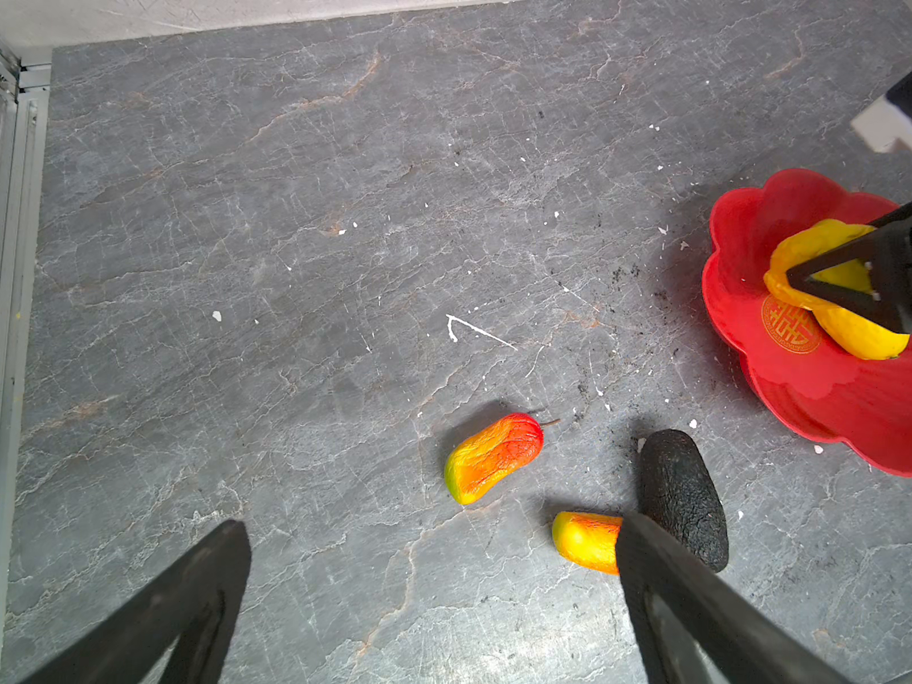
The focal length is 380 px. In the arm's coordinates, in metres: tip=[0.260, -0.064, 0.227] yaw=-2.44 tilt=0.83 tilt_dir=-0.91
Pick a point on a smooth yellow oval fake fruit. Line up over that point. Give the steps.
Smooth yellow oval fake fruit: pixel (585, 533)
Going straight down, the gripper lands at: (417, 505)
Error right in the image ≈ 0.121 m
Error up in the image ≈ -0.018 m
Image right, in the arm's axes = (cos(yaw), sin(yaw)) = (cos(-2.44), sin(-2.44)) = (-0.764, -0.645)
Image up, in the arm's axes = (-sin(yaw), cos(yaw)) = (0.645, -0.764)
Move = error right × image right + error up × image up = 0.121 × (-0.764, -0.645) + (-0.018) × (0.645, -0.764) = (-0.104, -0.064) m
New position = tip + move = (0.260, -0.064) + (-0.104, -0.064) = (0.156, -0.128) m
Distance to move = √((-0.104)² + (-0.064)²) = 0.122 m
Lined up before the move (within 0.02 m)? 0.122 ≥ 0.02, so no
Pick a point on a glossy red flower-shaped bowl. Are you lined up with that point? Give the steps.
Glossy red flower-shaped bowl: pixel (836, 404)
Going straight down, the gripper lands at: (417, 505)
Error right in the image ≈ 0.364 m
Error up in the image ≈ 0.071 m
Image right, in the arm's axes = (cos(yaw), sin(yaw)) = (cos(-2.44), sin(-2.44)) = (-0.764, -0.645)
Image up, in the arm's axes = (-sin(yaw), cos(yaw)) = (0.645, -0.764)
Move = error right × image right + error up × image up = 0.364 × (-0.764, -0.645) + 0.071 × (0.645, -0.764) = (-0.232, -0.289) m
New position = tip + move = (0.260, -0.064) + (-0.232, -0.289) = (0.028, -0.353) m
Distance to move = √((-0.232)² + (-0.289)²) = 0.371 m
Lined up (within 0.02 m)? 0.371 ≥ 0.02, so no
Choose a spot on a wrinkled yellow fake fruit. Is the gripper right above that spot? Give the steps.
Wrinkled yellow fake fruit: pixel (863, 338)
Going straight down, the gripper lands at: (417, 505)
Error right in the image ≈ 0.361 m
Error up in the image ≈ 0.115 m
Image right, in the arm's axes = (cos(yaw), sin(yaw)) = (cos(-2.44), sin(-2.44)) = (-0.764, -0.645)
Image up, in the arm's axes = (-sin(yaw), cos(yaw)) = (0.645, -0.764)
Move = error right × image right + error up × image up = 0.361 × (-0.764, -0.645) + 0.115 × (0.645, -0.764) = (-0.202, -0.321) m
New position = tip + move = (0.260, -0.064) + (-0.202, -0.321) = (0.058, -0.385) m
Distance to move = √((-0.202)² + (-0.321)²) = 0.379 m
Lined up (within 0.02 m)? 0.379 ≥ 0.02, so no
